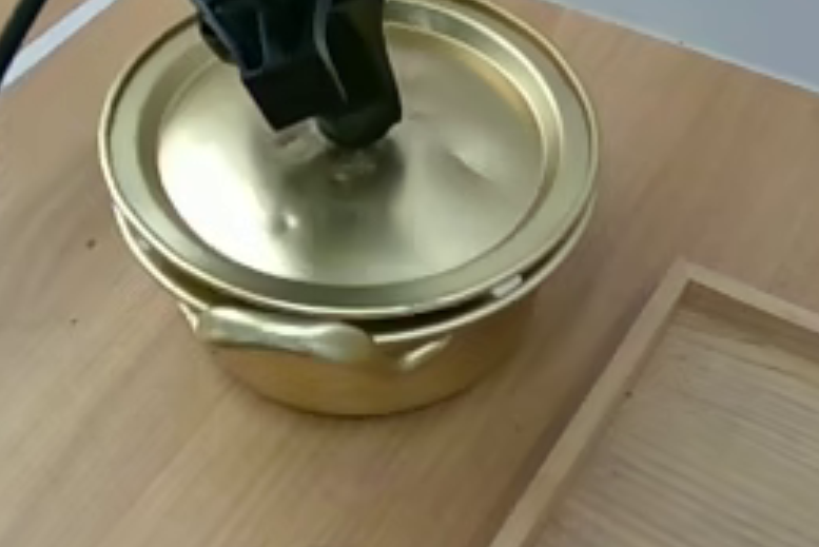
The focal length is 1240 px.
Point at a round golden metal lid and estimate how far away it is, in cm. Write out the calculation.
Pixel: (418, 222)
Endpoints: (119, 208), (589, 107)
Apparent span = sqrt((589 - 119)^2 + (208 - 107)^2) = 481 px
Actual span: about 16.5 cm
Distance from the camera = focal length * actual span / apparent span = 1240 * 16.5 / 481 = 42.5 cm
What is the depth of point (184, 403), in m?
0.441
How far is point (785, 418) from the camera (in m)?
0.423
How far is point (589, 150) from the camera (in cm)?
42.2
